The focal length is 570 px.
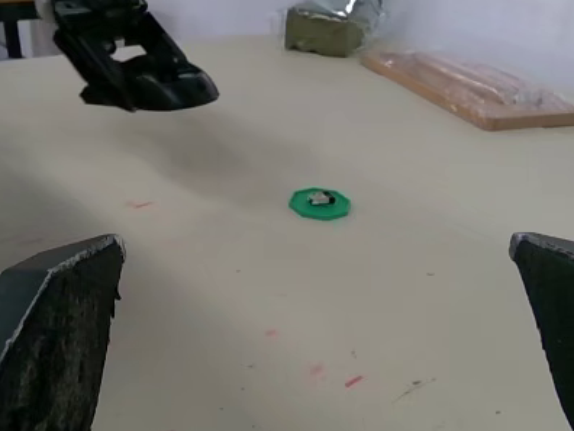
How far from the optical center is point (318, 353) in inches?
11.49

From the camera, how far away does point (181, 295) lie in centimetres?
32.6

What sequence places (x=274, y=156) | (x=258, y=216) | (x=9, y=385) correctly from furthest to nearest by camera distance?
(x=274, y=156)
(x=258, y=216)
(x=9, y=385)

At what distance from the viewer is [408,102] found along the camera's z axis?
0.70 m

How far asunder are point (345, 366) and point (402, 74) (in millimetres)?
569

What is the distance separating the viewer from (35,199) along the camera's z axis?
41.9 cm

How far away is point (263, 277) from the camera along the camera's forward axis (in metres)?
0.35

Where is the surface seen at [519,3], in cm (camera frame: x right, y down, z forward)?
(37.6, -34.3, 92.7)

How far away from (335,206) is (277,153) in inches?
4.59

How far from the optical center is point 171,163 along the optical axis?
492mm

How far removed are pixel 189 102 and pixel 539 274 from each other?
352mm

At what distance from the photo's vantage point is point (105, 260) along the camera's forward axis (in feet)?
0.29

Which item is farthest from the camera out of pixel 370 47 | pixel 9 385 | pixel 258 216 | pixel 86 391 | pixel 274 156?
pixel 370 47

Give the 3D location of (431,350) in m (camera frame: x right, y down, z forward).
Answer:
(0.075, 0.070, 0.299)

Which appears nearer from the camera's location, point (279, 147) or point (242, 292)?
point (242, 292)

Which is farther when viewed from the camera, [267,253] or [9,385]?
[267,253]

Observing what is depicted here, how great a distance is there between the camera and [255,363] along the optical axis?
0.925 ft

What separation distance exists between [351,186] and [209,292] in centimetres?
18.7

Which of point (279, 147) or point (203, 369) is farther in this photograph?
point (279, 147)

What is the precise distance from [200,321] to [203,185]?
17.5 centimetres

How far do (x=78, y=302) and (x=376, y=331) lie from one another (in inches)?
9.82

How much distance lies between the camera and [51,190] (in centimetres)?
43.4

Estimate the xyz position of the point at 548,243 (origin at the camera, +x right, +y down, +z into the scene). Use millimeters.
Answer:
(42, 4, 92)
